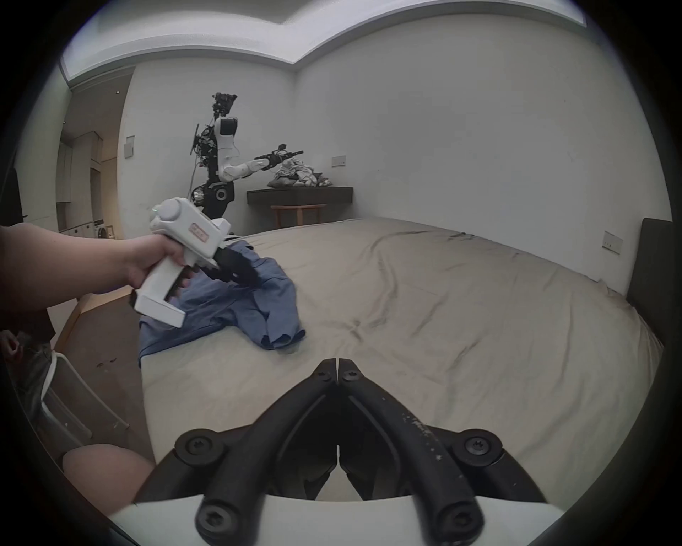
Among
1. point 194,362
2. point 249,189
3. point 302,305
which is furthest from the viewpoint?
point 249,189

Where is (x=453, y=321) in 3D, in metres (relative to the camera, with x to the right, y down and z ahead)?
(0.202, 0.087, 0.319)

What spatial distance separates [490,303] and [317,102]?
7.552 feet

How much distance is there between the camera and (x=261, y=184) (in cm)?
193.2

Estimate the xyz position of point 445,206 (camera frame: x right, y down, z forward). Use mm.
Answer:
(685, -440, 1167)

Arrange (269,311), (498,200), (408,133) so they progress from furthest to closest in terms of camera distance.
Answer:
(408,133), (498,200), (269,311)

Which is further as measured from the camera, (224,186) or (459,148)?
(224,186)

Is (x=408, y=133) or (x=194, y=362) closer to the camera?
(x=194, y=362)

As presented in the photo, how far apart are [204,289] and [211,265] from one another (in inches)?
5.38

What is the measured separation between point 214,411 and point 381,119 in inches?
70.65

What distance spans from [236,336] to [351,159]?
1710mm

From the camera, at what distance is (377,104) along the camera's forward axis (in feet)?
4.007

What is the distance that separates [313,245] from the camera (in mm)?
747

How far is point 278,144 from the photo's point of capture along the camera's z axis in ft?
6.222

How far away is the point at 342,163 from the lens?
1.650m

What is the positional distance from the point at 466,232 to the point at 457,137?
626 millimetres

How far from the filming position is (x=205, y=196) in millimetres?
1138

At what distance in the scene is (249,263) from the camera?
0.354 m

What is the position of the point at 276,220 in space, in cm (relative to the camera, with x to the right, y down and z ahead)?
(-55.3, -45.2, 162.5)

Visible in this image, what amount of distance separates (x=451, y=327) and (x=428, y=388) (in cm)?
14.2

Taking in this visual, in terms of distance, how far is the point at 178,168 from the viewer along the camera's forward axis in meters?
1.312

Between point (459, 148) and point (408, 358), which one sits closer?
point (408, 358)

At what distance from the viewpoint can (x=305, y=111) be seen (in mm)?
1749
